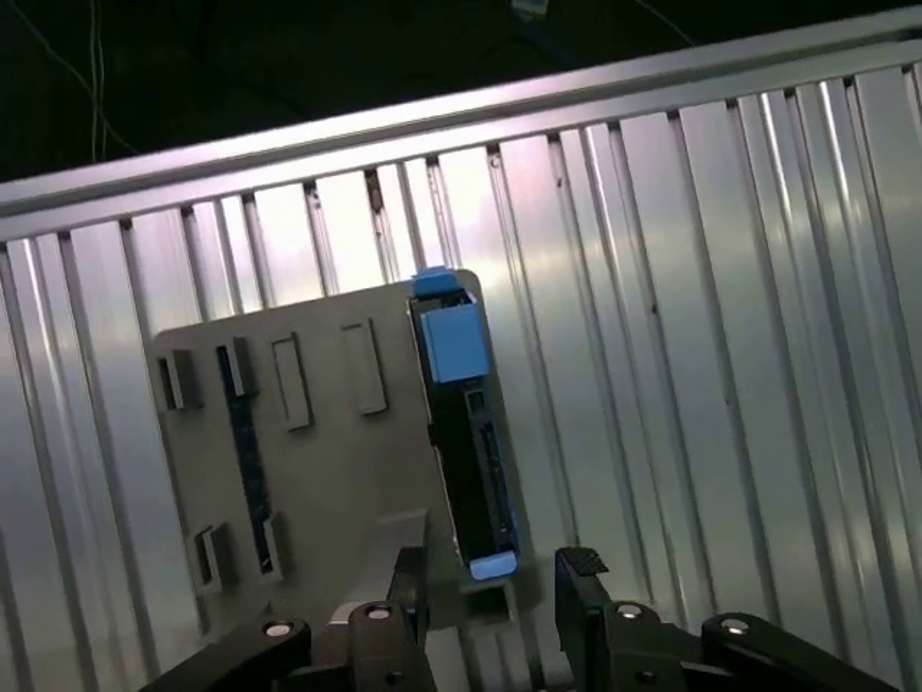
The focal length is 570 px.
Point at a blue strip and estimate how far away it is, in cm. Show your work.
Pixel: (497, 565)
Edges: (472, 572), (517, 561)
Size in the image = √((517 − 472)² + (572 − 561)²) = 46 px
True size ≈ 1.6 cm
Distance = focal length × true size ÷ size in the image = 570 × 1.6 ÷ 46 = 19.8 cm
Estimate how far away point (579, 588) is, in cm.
12.9
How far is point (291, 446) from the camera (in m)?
0.356
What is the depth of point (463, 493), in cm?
21.0
